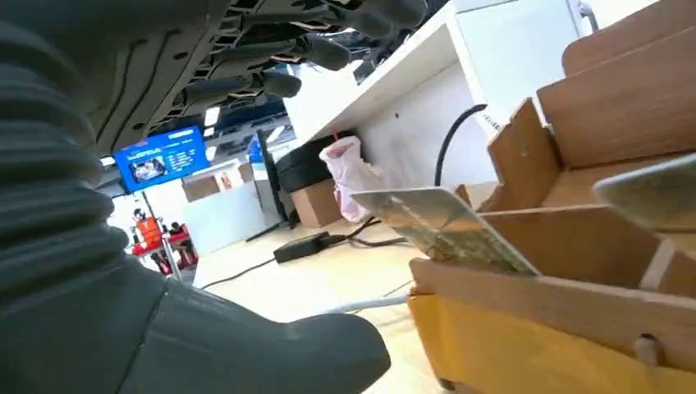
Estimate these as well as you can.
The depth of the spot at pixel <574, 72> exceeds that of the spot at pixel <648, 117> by 4 centimeters.
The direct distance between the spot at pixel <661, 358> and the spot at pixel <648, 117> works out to 14 centimeters.
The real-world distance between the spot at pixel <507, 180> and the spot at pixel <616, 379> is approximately 12 centimeters.
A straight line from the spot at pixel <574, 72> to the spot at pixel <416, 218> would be 16 centimeters long.
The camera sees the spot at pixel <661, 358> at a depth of 8 centimeters.
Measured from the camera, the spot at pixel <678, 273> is 8 centimeters away.
